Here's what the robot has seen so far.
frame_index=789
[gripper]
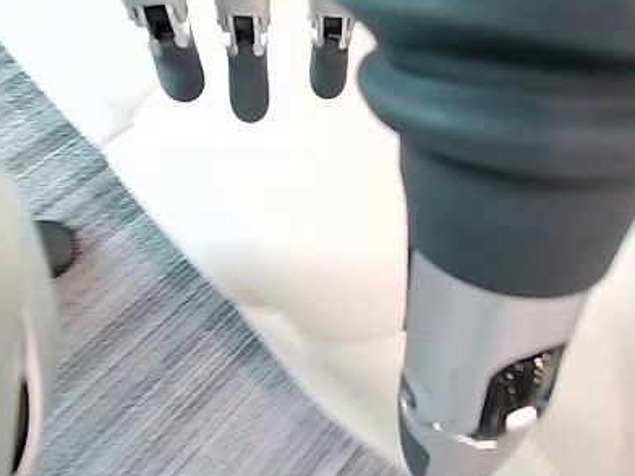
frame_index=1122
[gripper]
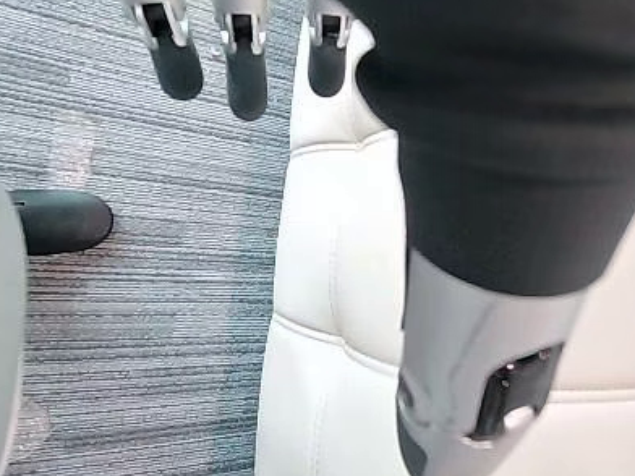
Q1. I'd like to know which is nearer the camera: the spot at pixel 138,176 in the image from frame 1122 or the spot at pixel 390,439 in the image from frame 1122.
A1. the spot at pixel 390,439 in the image from frame 1122

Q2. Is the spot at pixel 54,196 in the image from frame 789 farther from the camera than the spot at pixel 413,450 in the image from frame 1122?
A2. yes

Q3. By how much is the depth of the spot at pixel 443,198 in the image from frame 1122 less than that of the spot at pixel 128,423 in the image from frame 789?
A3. 49.2 cm

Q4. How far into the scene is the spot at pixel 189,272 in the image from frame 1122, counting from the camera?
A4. 59.3 cm

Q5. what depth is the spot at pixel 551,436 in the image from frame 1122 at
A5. 36.4 cm

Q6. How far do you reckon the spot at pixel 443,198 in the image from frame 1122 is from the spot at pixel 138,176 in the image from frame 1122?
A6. 55.8 cm

